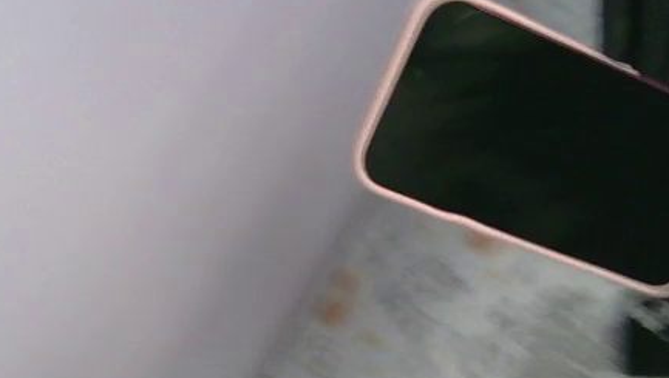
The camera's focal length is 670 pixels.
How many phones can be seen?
Just one
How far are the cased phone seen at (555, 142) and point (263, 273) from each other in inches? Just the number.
18.5
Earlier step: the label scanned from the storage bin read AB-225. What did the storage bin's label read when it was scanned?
The label read AB-225.
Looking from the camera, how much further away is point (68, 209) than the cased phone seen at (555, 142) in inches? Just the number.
10.8
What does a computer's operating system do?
It manages the computer's hardware and lets other programs run on it.
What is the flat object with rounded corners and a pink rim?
It is a phone in a case.
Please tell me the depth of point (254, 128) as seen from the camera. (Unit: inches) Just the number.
26.3
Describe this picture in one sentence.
A phone with a dark screen and a pink case is seen above a mottled grey surface with orange-brown spots, beside a plain pale area on the left.
